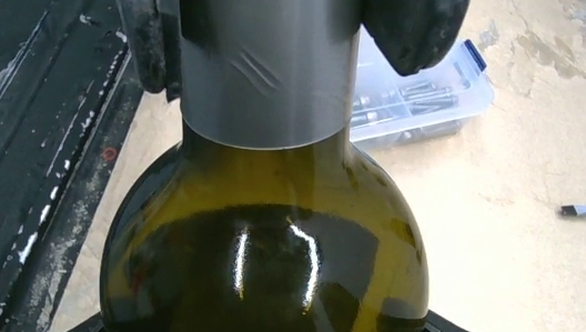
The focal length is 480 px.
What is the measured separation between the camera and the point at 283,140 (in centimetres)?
7.6

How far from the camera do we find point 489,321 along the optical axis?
30.4cm

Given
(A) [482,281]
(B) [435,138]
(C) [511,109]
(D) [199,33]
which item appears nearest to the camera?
(D) [199,33]

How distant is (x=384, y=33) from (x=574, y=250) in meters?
0.338

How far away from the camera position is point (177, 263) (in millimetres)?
83

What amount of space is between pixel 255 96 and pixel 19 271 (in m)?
0.252

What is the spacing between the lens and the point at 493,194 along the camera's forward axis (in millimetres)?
351

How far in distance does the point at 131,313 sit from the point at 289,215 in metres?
0.036

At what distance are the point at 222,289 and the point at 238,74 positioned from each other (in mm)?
35

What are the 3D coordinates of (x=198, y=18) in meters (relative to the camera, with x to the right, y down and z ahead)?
(-0.014, -0.021, 0.069)

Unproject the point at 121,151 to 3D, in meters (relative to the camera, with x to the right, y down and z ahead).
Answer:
(-0.113, -0.010, 0.314)

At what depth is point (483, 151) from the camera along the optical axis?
0.369 metres

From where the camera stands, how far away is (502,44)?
0.430 metres

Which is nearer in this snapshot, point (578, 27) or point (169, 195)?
point (169, 195)

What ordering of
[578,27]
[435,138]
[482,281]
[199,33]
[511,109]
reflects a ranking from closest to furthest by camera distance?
[199,33] < [482,281] < [435,138] < [511,109] < [578,27]

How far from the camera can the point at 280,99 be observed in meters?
0.072

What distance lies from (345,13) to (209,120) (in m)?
0.026

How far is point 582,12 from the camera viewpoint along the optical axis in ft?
1.553

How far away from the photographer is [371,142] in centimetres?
33.0

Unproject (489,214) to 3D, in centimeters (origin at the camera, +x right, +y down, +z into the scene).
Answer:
(13.8, 3.5, 34.2)

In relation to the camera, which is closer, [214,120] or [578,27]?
[214,120]

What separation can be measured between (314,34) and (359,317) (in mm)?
49
